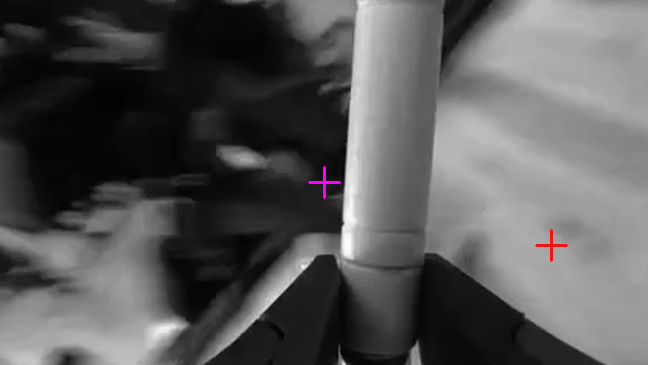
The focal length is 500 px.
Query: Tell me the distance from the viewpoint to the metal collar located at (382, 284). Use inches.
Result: 3.6
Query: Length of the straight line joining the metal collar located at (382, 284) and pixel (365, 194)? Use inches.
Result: 0.7
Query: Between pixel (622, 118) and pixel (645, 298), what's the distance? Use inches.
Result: 5.3
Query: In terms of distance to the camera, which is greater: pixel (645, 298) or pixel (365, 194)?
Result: pixel (645, 298)
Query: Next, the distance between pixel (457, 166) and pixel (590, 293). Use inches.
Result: 7.1
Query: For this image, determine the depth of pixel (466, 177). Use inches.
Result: 16.7
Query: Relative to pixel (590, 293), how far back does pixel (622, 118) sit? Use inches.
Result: 2.0
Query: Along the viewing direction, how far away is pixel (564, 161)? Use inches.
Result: 13.8
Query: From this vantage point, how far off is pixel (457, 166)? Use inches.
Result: 17.3
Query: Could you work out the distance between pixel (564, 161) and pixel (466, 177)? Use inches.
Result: 3.5
